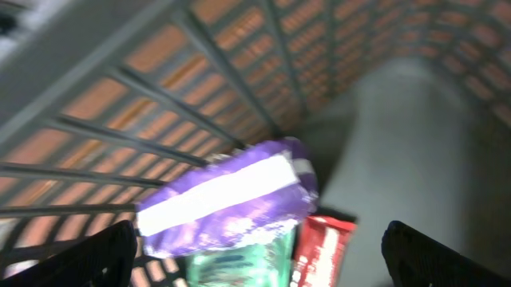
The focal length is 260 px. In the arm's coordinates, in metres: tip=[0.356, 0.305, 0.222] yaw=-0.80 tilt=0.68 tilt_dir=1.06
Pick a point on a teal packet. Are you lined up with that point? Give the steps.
Teal packet: at (254, 265)
Spot straight below the gripper: (284, 215)
Error right in the picture ≈ -0.037 m
Error up in the picture ≈ -0.054 m
Picture right, in the arm's axes = (cos(yaw), sin(yaw)) = (cos(-0.80), sin(-0.80)) = (0.697, -0.717)
Picture up, in the arm's axes = (-sin(yaw), cos(yaw)) = (0.717, 0.697)
Move = error right * picture right + error up * picture up = -0.037 * (0.697, -0.717) + (-0.054) * (0.717, 0.697) = (-0.065, -0.011) m
New position = tip + move = (0.356, 0.305) + (-0.065, -0.011) = (0.291, 0.294) m
Length of the move = sqrt((-0.065)^2 + (-0.011)^2) = 0.066 m
Lined up (within 0.02 m)? 0.066 >= 0.02, so no
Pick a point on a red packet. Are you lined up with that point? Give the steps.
Red packet: at (325, 233)
Spot straight below the gripper: (284, 215)
Error right in the picture ≈ 0.032 m
Error up in the picture ≈ -0.026 m
Picture right, in the arm's axes = (cos(yaw), sin(yaw)) = (cos(-0.80), sin(-0.80)) = (0.697, -0.717)
Picture up, in the arm's axes = (-sin(yaw), cos(yaw)) = (0.717, 0.697)
Move = error right * picture right + error up * picture up = 0.032 * (0.697, -0.717) + (-0.026) * (0.717, 0.697) = (0.004, -0.041) m
New position = tip + move = (0.356, 0.305) + (0.004, -0.041) = (0.360, 0.264) m
Length of the move = sqrt(0.004^2 + (-0.041)^2) = 0.041 m
Lined up (within 0.02 m)? 0.041 >= 0.02, so no
